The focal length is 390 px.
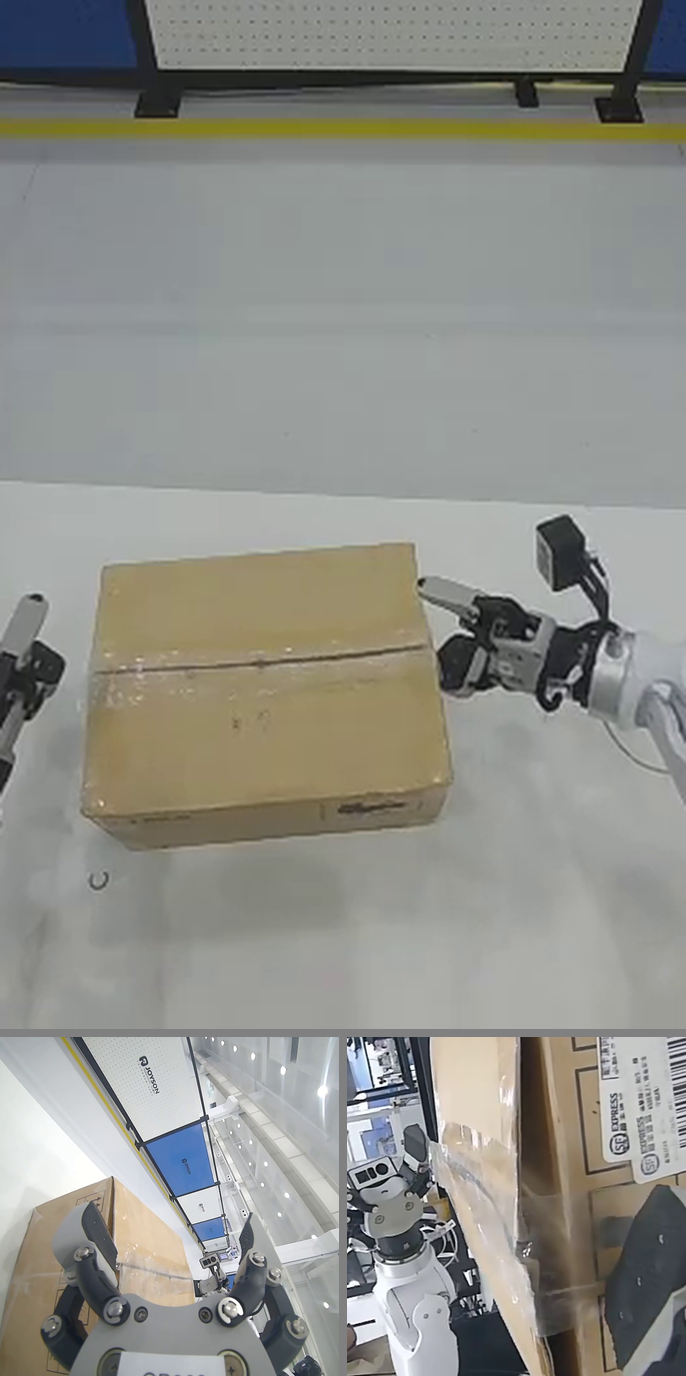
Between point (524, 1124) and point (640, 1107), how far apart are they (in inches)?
1.37

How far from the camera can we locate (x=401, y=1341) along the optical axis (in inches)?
20.35

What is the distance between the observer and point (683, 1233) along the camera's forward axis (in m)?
0.085

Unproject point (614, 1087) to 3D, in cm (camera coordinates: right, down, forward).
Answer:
(2.8, -3.3, 11.1)

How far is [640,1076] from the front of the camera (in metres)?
0.112

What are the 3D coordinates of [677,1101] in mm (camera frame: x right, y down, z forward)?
(48, -30, 117)

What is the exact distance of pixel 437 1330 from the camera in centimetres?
52.1

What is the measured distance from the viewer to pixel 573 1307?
0.132 meters

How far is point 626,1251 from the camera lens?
0.105m

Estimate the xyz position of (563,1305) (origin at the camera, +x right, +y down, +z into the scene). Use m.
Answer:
(0.015, 0.034, 0.132)

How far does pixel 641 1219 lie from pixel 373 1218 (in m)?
0.385

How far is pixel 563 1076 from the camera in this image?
0.333ft

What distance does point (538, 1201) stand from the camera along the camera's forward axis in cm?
12.2

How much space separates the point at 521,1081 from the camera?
0.112m

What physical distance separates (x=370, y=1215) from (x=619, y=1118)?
1.228 feet
